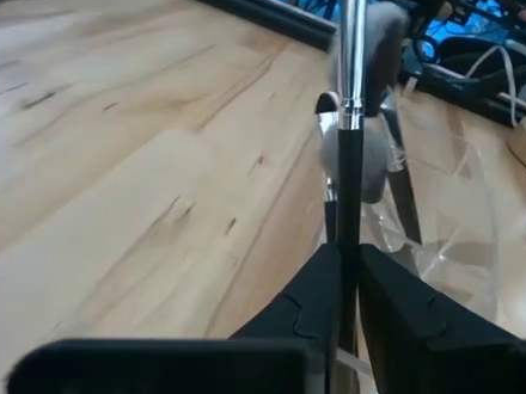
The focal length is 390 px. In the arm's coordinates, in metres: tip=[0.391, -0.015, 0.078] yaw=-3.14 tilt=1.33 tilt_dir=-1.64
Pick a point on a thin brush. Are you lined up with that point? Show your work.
Thin brush: pixel (347, 133)
Spot straight below the gripper: (350, 263)
Offset right in the picture ≈ -0.012 m
Offset up in the picture ≈ 0.012 m
Picture right, in the arm's axes = (cos(yaw), sin(yaw)) = (cos(-3.14), sin(-3.14)) = (-1.000, -0.002)
Picture up, in the arm's axes = (-sin(yaw), cos(yaw)) = (0.002, -1.000)
Move = offset right × picture right + offset up × picture up = -0.012 × (-1.000, -0.002) + 0.012 × (0.002, -1.000) = (0.012, -0.012) m
Goal = tip + move = (0.391, -0.015) + (0.012, -0.012) = (0.403, -0.027) m
Distance to move = √(0.012² + (-0.012)²) = 0.017 m
Lined up (within 0.02 m)? 0.017 < 0.02, so yes
